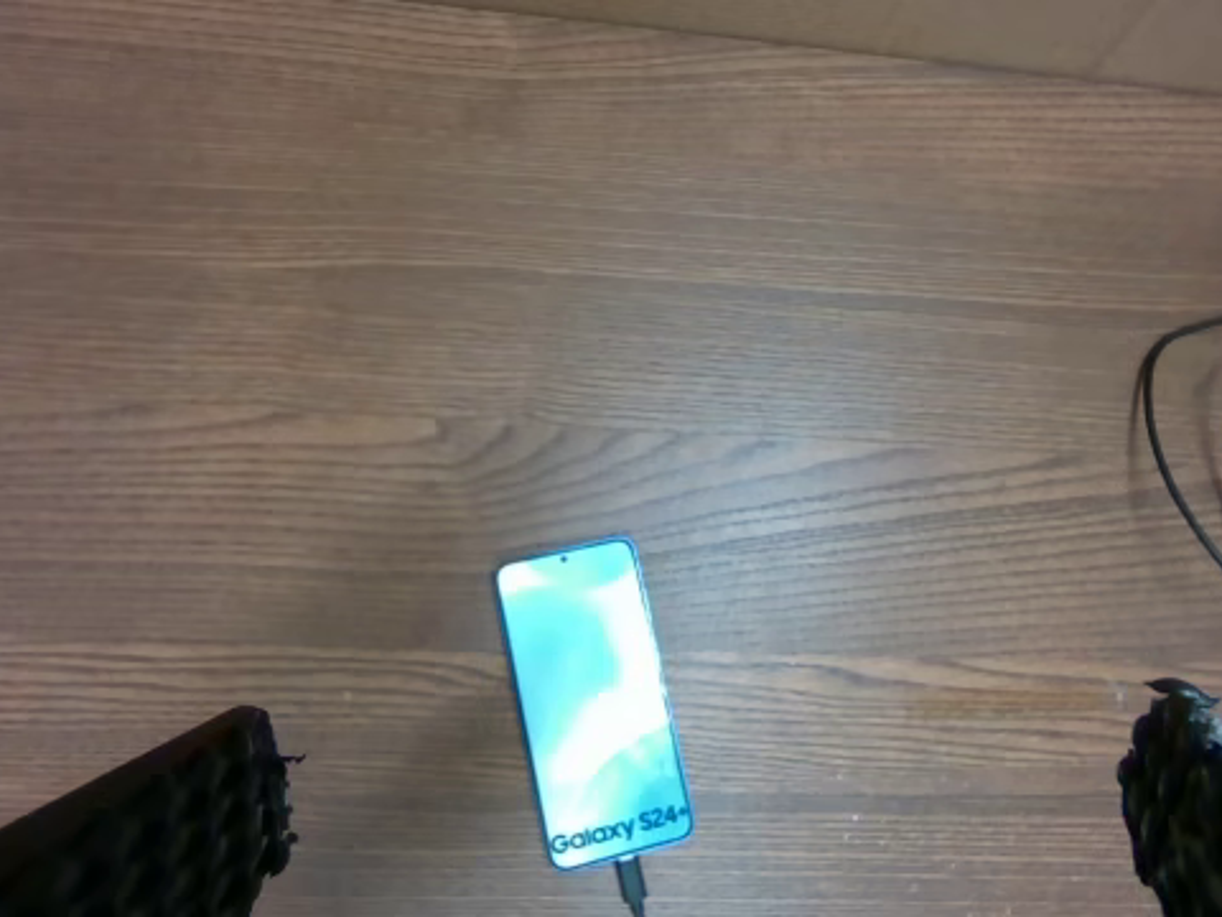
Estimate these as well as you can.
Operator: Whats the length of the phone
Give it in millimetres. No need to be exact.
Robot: 155 mm
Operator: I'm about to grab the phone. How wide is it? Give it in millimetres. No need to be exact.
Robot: 74 mm
